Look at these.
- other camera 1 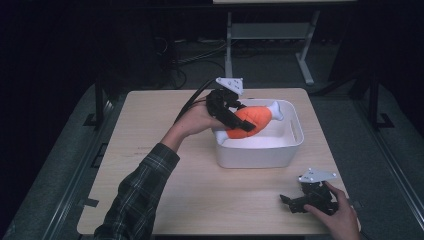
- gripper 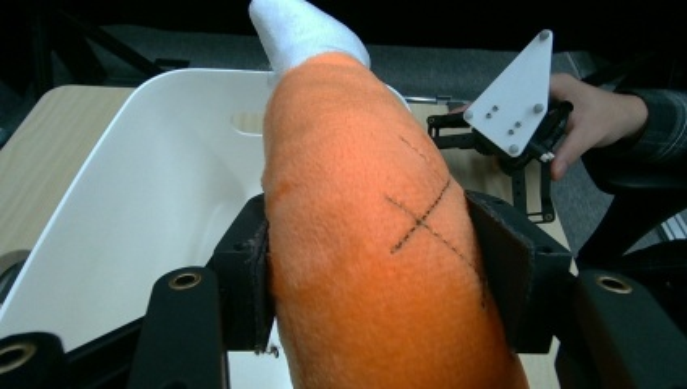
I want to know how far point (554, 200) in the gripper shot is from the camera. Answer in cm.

122.2

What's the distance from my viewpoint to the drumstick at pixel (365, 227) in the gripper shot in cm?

7.1

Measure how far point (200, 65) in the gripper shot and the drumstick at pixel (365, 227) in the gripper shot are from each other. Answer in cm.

163.6

